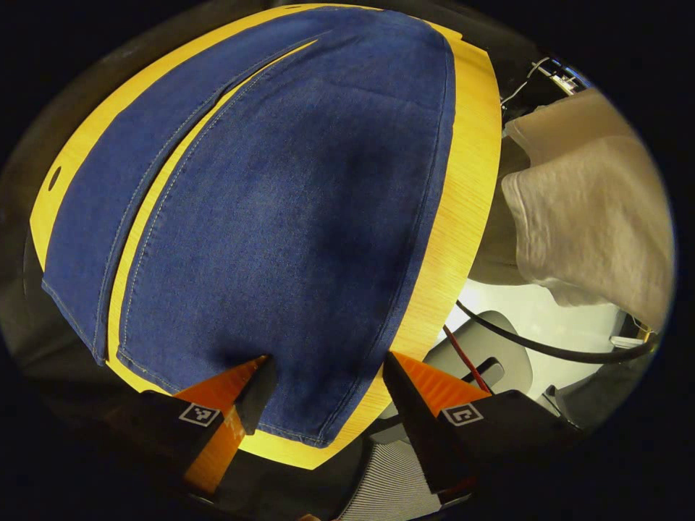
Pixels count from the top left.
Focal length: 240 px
pixel column 496, row 375 distance to camera: 22.0 cm
camera depth of pixel column 441, row 296: 13.8 cm
pixel column 275, row 284 z-depth: 12.9 cm
